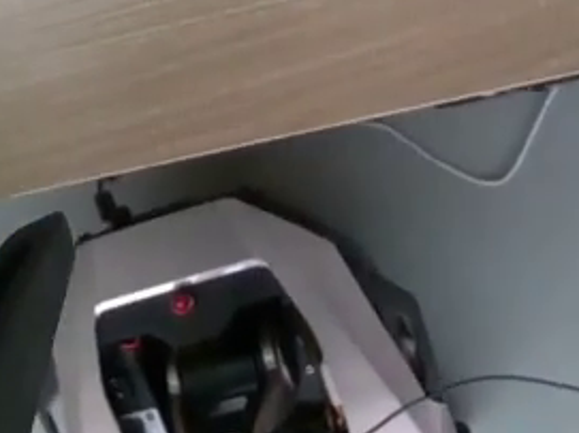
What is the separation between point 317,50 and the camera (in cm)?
35.2

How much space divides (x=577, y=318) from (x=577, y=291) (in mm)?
45

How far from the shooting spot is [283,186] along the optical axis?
43.82 inches

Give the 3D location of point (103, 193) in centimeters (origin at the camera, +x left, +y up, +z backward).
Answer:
(28.8, 3.5, -109.3)

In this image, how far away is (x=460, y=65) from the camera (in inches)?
13.69

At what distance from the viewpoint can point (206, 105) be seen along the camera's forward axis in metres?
0.36

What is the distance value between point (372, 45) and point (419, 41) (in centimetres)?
2.3

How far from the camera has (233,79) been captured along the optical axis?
35.9cm

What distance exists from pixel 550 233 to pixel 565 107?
0.19 meters

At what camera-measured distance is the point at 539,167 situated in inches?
41.57

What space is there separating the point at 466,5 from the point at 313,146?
75.6 cm

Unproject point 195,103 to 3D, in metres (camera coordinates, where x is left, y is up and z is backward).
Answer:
(0.048, 0.057, -0.364)

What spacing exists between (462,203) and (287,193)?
0.889 ft

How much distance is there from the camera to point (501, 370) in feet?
3.65

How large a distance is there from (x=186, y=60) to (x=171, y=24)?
0.062ft

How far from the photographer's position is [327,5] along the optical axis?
1.142 ft

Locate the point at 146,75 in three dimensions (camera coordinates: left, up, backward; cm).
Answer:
(7.3, 7.1, -36.4)

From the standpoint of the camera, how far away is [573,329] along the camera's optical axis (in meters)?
1.09
